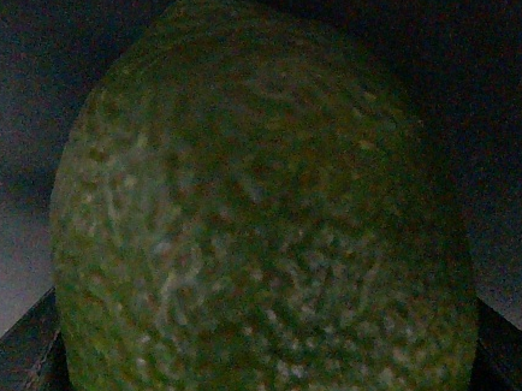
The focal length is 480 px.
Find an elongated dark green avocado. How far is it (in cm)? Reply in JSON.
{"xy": [265, 266], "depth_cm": 5.3}
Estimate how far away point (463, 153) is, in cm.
10.8
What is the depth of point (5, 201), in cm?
10.7
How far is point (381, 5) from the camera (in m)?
0.104
